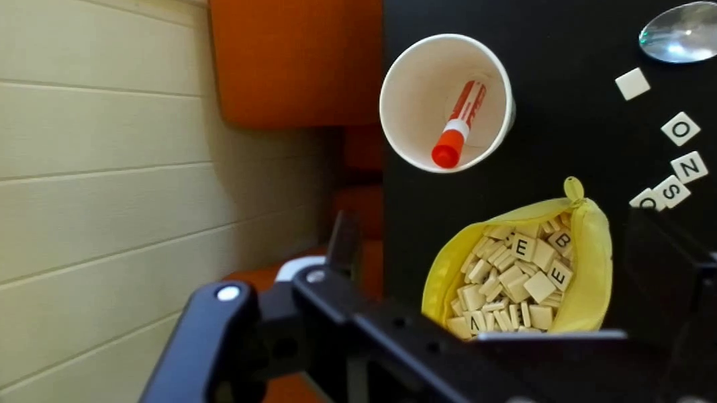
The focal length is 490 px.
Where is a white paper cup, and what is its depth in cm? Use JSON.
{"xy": [409, 95], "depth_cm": 36.0}
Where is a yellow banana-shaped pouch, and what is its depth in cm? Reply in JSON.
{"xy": [594, 261], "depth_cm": 34.9}
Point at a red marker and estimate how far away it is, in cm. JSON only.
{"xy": [462, 122], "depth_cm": 33.5}
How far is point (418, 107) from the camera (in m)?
0.374
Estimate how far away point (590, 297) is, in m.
0.354
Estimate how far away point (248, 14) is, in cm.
55.2
